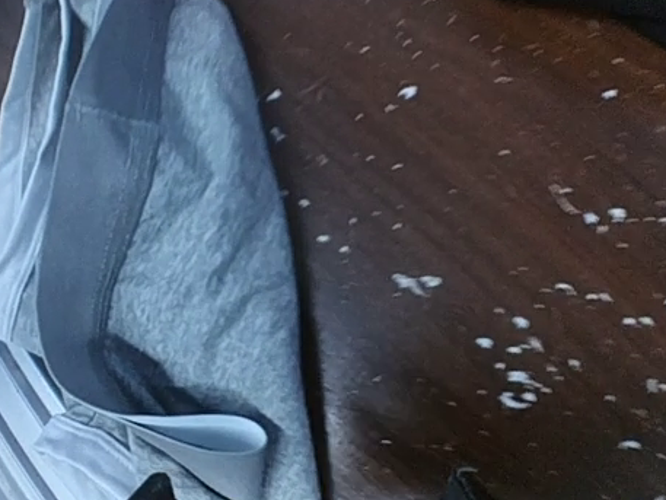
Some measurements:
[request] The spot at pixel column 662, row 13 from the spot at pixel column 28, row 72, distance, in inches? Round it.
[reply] 10
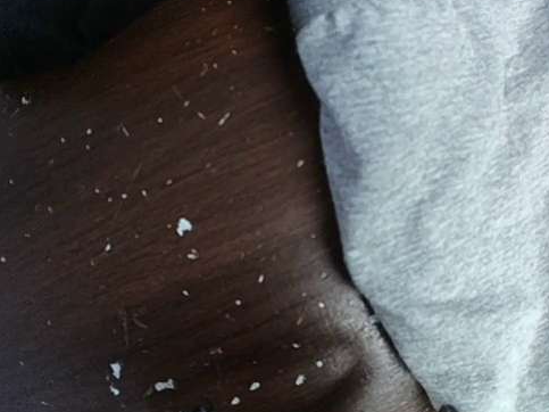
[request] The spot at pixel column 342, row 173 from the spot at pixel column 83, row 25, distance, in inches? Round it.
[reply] 3
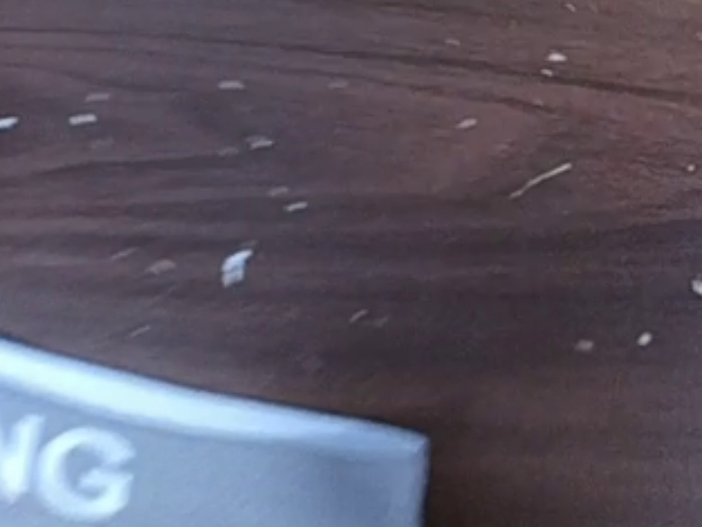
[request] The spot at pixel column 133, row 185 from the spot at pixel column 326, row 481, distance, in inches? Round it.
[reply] 3
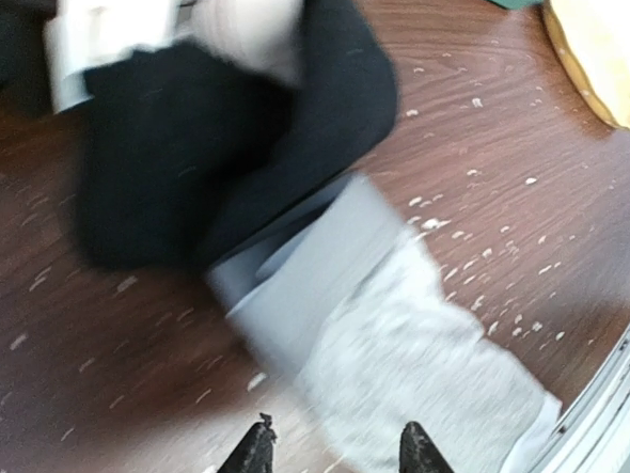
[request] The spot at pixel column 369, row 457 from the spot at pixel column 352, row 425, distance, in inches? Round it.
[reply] 1
